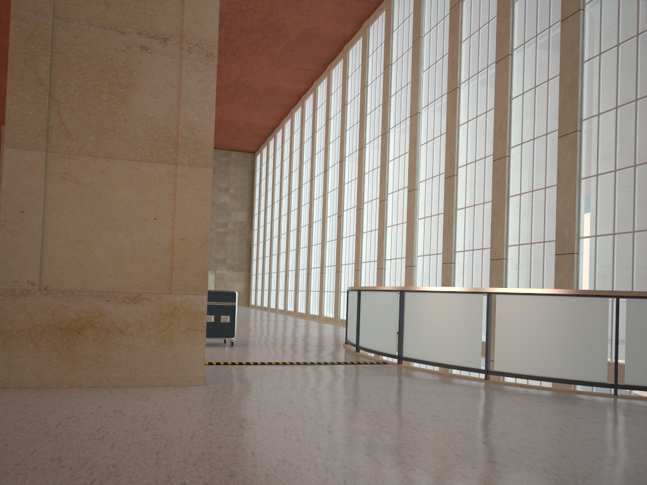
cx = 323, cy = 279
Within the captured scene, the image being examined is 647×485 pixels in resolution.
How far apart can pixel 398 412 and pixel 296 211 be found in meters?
39.4

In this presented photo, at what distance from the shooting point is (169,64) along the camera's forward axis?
352 inches

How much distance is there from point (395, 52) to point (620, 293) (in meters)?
22.5

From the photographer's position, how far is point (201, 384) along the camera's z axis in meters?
8.98

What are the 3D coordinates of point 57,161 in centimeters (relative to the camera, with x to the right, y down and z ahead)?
(-401, -177, 843)

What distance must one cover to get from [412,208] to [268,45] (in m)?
17.4

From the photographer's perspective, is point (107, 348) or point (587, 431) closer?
point (587, 431)

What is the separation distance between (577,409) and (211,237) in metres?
57.1

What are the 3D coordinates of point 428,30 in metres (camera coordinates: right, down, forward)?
(4.71, -11.19, 25.16)

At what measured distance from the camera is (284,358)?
13.1 m

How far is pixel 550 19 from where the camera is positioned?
57.0ft

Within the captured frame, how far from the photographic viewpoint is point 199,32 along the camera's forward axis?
29.8ft

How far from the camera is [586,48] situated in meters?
15.9

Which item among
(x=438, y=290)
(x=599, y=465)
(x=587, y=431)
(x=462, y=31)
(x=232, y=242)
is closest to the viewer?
(x=599, y=465)

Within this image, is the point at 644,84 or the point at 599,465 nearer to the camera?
the point at 599,465

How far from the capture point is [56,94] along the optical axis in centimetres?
844

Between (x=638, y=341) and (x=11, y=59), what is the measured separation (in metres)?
10.8

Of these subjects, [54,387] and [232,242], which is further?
[232,242]

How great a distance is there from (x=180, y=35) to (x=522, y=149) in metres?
13.0

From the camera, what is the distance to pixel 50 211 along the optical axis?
27.5 feet

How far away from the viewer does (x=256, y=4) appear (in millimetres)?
30748

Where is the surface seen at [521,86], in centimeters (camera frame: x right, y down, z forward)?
(660, -644, 1864)

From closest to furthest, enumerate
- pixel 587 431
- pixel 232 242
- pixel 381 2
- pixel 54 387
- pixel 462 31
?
pixel 587 431 → pixel 54 387 → pixel 462 31 → pixel 381 2 → pixel 232 242
